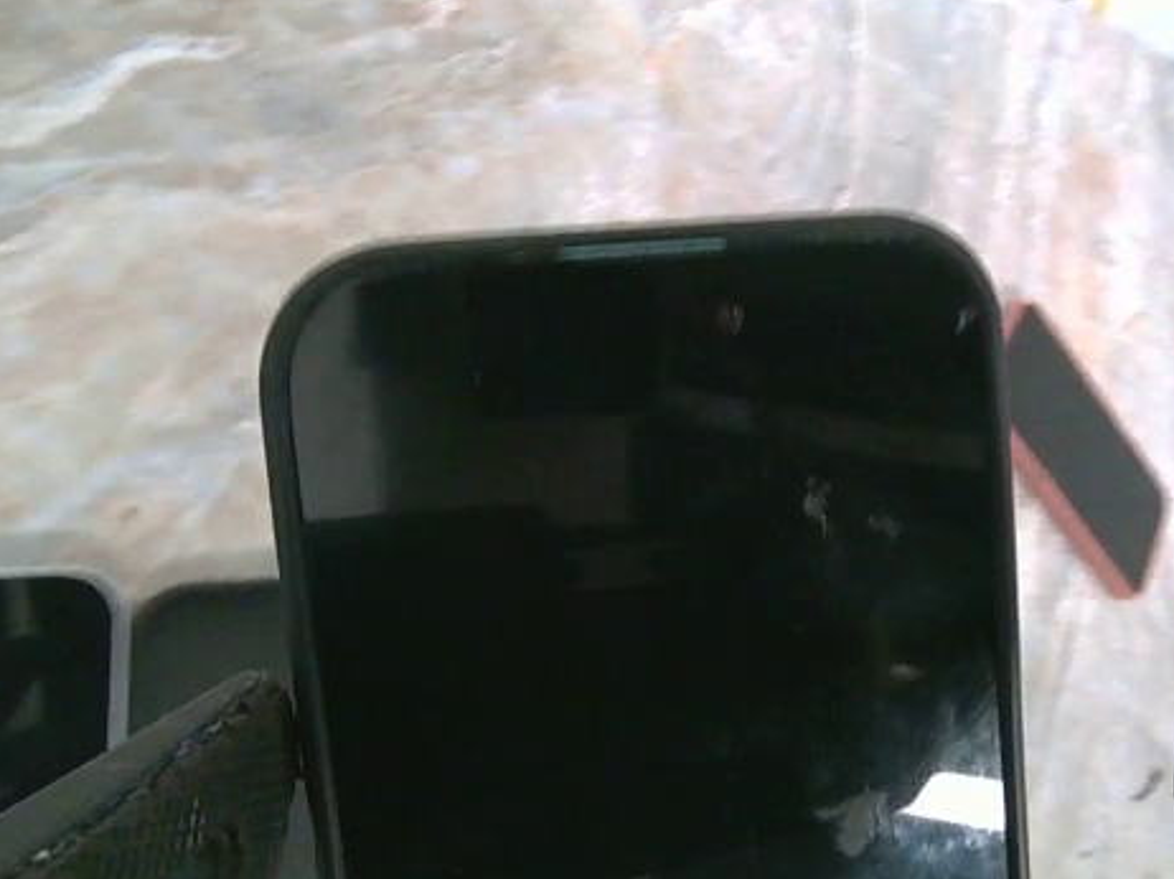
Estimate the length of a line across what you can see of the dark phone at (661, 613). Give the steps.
Physical size ≈ 7.4 cm
Opposite edges: (292, 632), (1016, 595)
Size in the image = √((1016 - 292)² + (632 - 595)²) = 725 px
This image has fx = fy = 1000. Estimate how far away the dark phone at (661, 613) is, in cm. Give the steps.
Distance from the camera = focal length × physical size / size in the image = 1000 × 7.4 / 725 = 10.2 cm
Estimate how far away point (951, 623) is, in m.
0.107
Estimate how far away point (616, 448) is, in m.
0.098
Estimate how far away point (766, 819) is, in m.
0.104
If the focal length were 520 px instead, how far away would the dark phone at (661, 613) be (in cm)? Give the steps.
Distance from the camera = focal length × physical size / size in the image = 520 × 7.4 / 725 = 5.3 cm
